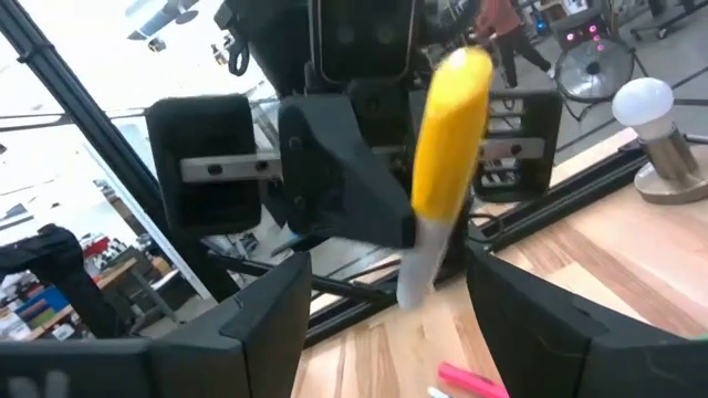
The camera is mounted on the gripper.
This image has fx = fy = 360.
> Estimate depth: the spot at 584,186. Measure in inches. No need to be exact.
It's roughly 22 in from the lens.
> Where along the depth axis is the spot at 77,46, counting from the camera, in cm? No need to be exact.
The depth is 344 cm.
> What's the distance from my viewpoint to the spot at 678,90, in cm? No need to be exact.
It's about 246 cm away.
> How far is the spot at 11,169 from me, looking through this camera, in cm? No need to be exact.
It's roughly 377 cm from the lens.
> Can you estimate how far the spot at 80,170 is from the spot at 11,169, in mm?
Around 579 mm.
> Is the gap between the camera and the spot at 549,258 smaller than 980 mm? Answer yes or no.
Yes.
